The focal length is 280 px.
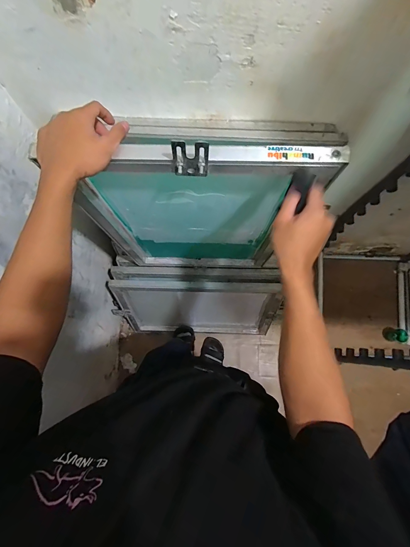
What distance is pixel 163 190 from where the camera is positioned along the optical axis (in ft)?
1.804

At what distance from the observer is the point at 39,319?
1.152 feet

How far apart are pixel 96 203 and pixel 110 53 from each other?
0.281 m

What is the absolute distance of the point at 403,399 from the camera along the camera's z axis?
4.321 feet

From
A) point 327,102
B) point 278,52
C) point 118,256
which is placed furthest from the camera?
point 118,256

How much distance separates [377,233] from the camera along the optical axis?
128.3cm

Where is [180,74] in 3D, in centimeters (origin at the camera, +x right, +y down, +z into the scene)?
(-4.8, -39.6, 54.9)

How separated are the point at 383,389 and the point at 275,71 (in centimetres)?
137.9

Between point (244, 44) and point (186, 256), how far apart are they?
2.151ft

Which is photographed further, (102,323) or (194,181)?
(102,323)

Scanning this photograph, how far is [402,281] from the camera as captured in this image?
1.401 m

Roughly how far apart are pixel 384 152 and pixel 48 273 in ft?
2.743

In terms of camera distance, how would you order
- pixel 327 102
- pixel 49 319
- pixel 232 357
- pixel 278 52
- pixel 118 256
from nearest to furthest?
pixel 49 319, pixel 278 52, pixel 327 102, pixel 118 256, pixel 232 357

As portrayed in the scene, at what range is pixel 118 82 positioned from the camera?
0.596 metres

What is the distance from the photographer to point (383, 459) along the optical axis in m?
1.428

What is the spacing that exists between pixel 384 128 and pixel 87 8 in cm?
65.2

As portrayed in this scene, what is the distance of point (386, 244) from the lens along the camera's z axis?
4.499ft

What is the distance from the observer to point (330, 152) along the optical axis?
403mm

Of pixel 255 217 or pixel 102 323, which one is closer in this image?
pixel 255 217

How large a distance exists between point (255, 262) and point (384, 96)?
0.582m

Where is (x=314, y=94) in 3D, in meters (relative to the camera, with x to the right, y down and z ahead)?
(0.230, -0.377, 0.580)

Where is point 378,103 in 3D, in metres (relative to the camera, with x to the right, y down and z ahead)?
(0.371, -0.363, 0.591)
